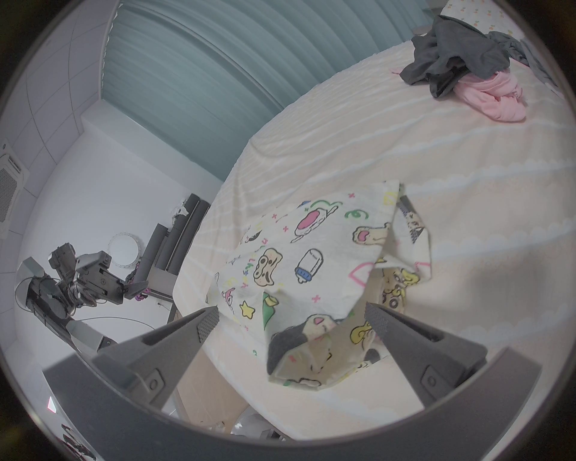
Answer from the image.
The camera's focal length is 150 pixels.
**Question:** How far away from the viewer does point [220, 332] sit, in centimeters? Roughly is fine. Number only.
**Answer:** 27

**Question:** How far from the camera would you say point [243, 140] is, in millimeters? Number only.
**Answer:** 1651

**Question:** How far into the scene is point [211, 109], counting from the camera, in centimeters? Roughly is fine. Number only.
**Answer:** 131

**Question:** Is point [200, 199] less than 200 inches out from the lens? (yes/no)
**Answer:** yes

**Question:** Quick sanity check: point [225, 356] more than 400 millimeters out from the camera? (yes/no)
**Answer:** no

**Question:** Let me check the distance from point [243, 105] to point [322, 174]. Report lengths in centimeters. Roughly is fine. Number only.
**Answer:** 158

